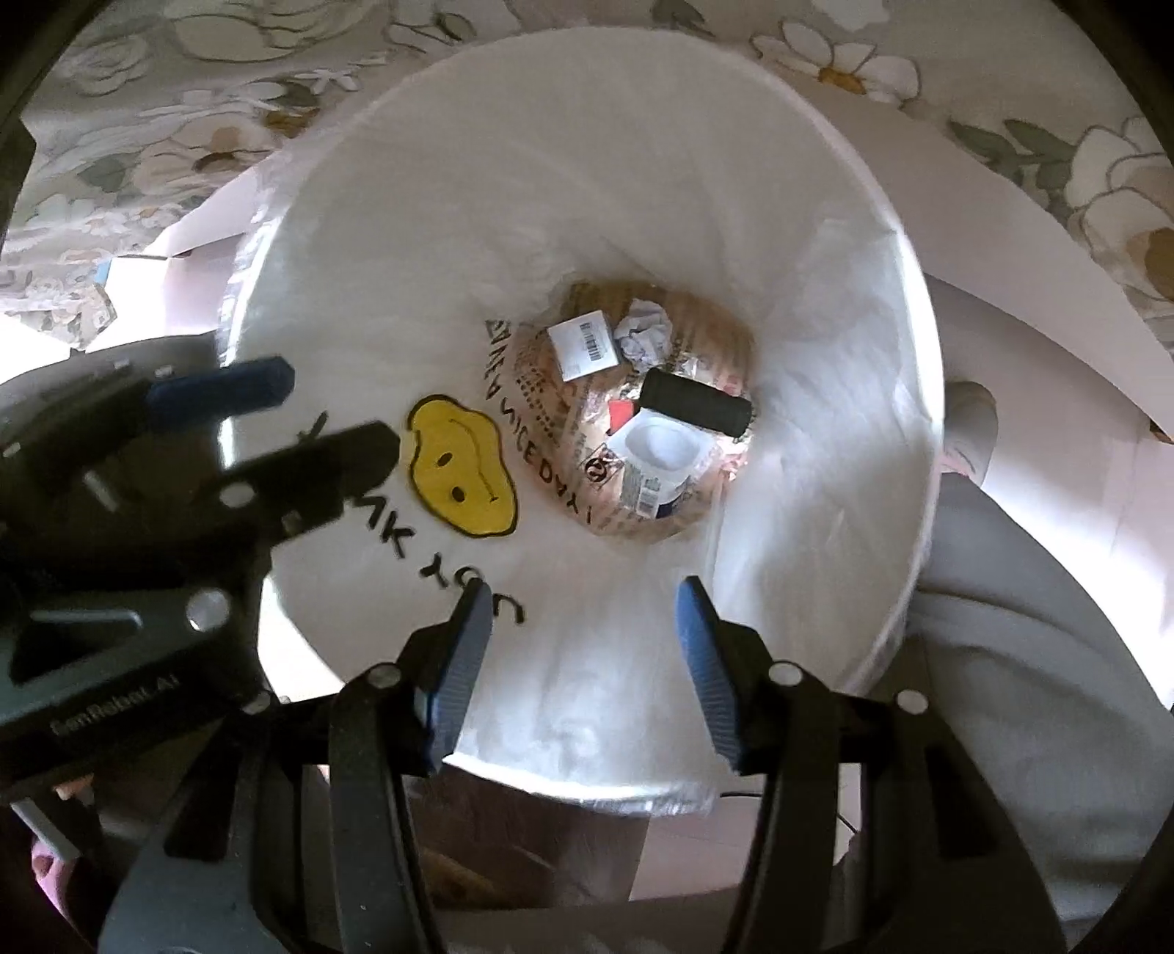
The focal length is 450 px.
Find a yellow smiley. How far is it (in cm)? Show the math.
Pixel: (462, 465)
Opposite edges: (436, 395), (478, 538)
Size in the image = √((478 - 436)² + (538 - 395)²) = 149 px
True size ≈ 9.3 cm
Distance from the camera = focal length × true size / size in the image = 450 × 9.3 / 149 = 28.1 cm
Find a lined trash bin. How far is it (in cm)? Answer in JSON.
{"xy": [807, 219], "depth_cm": 10.2}
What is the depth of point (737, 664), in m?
0.081
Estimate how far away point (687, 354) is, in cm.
34.9
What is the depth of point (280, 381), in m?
0.102
